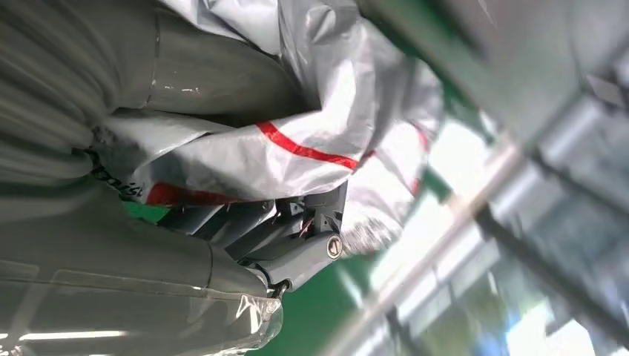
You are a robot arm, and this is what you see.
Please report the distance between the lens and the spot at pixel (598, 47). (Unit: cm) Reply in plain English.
The distance from the camera to the spot at pixel (598, 47) is 43.1 centimeters.

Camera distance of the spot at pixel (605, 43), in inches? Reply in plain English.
From the lens, the spot at pixel (605, 43) is about 17.0 inches away.

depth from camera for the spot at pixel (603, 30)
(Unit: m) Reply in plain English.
Seen from the camera, the spot at pixel (603, 30) lies at a depth of 0.409 meters.

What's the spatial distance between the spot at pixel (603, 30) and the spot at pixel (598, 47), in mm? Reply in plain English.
The spot at pixel (598, 47) lies at a distance from the spot at pixel (603, 30) of about 29 millimeters.

